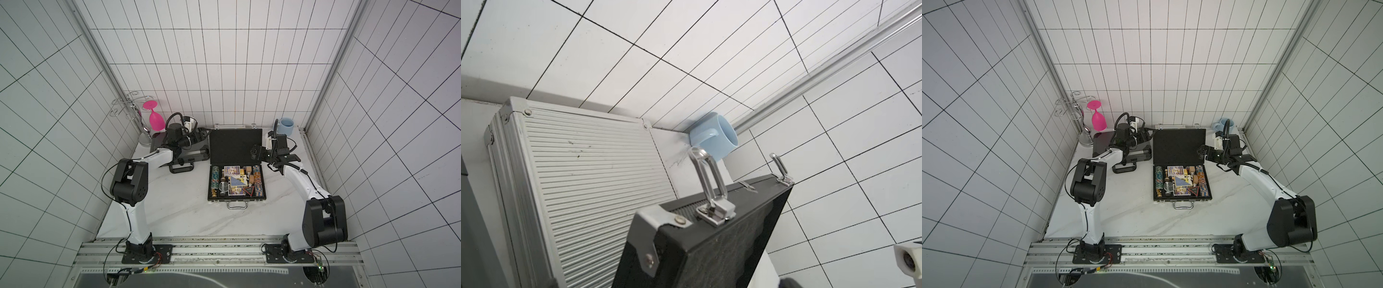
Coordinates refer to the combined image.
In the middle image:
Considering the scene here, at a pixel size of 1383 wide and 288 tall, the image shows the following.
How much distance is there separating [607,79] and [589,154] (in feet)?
0.459

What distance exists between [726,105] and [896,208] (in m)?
0.419

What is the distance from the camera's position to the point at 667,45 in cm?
35.3

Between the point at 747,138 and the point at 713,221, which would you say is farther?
the point at 747,138

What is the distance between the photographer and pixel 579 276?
184 mm

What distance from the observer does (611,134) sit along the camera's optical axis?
0.297 meters

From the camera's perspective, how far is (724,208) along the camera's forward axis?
5.42 inches

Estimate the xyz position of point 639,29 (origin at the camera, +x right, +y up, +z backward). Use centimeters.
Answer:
(-6.6, 13.5, -30.5)

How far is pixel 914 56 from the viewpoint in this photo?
61.2 cm

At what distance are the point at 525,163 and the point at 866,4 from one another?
61.2 centimetres

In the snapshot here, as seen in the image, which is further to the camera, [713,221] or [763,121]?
[763,121]

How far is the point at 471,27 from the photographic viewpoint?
0.202 m

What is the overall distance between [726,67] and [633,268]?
42.1 cm

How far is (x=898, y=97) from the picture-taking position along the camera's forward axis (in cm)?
61.9

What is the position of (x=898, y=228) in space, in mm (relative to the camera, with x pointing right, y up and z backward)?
(438, -170, -598)

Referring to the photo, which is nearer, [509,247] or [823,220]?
[509,247]

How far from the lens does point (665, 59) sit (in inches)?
14.75
